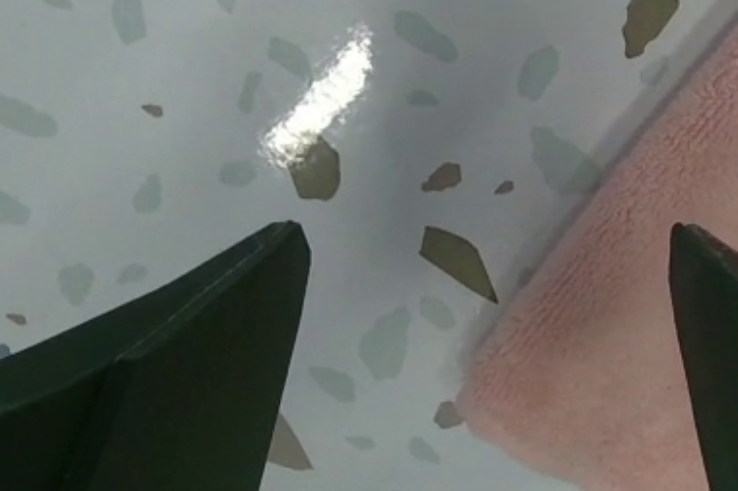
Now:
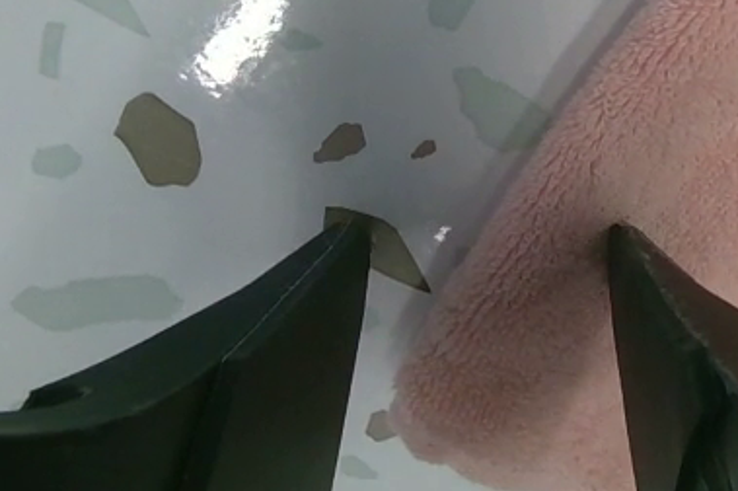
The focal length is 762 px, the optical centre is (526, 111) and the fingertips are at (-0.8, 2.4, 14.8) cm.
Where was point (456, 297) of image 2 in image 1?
[519, 308]
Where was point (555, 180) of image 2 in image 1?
[603, 220]
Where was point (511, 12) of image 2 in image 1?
[577, 89]
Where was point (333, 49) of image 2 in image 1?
[446, 106]
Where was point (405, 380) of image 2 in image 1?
[473, 375]
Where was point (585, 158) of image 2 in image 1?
[624, 206]
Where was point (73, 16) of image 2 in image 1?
[267, 69]
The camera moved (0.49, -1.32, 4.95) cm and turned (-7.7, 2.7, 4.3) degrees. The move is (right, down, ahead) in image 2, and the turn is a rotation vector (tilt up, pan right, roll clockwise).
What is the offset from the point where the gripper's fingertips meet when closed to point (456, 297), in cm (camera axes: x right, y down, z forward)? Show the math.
Same point in image 1: (519, 308)
Lens distortion: small
With the camera's turn undone = (519, 308) rotated by (7.7, -2.7, -4.3) degrees = (494, 203)
Parallax in y = 203 − 297 = -94 px
Pixels from centre = 203 − 111 = 92 px
Depth = (focal length × move down − pixels from centre × move ahead) ÷ parallax = (762 × (-1.32) − 92 × 4.95) ÷ (-94) = (-1005.84 − 455.4) ÷ (-94) = -1461.24 ÷ (-94) = 15.5 cm
Right of the camera = (x − centre x) × depth ÷ focal length = (456 − 526) × 15.5 ÷ 762 = -1.4 cm
Down from the camera = (y − centre y) × depth ÷ focal length = (297 − 111) × 15.5 ÷ 762 = 3.8 cm
From the fingertips = (right, down, depth) − fingertips = (-1.4, 3.8, 15.5) − (-0.8, 2.4, 14.8) = (-0.6, 1.4, 0.7) cm
Would the fingertips close on that exact spot? maybe
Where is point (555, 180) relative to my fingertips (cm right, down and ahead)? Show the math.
Same point in image 1: (603, 220)
Lens distortion: small
With the camera's turn undone = (603, 220) rotated by (7.7, -2.7, -4.3) degrees = (570, 112)
Parallax in y = 112 − 180 = -68 px
Pixels from centre = 112 − 111 = 1 px
Depth = (focal length × move down − pixels from centre × move ahead) ÷ parallax = (762 × (-1.32) − 1 × 4.95) ÷ (-68) = (-1005.84 − 4.95) ÷ (-68) = -1010.79 ÷ (-68) = 14.9 cm
Right of the camera = (x − centre x) × depth ÷ focal length = (555 − 526) × 14.9 ÷ 762 = 0.6 cm
Down from the camera = (y − centre y) × depth ÷ focal length = (180 − 111) × 14.9 ÷ 762 = 1.3 cm
From the fingertips = (right, down, depth) − fingertips = (0.6, 1.3, 14.9) − (-0.8, 2.4, 14.8) = (1.4, -1.1, 0.1) cm
Would the fingertips close on that exact spot? maybe
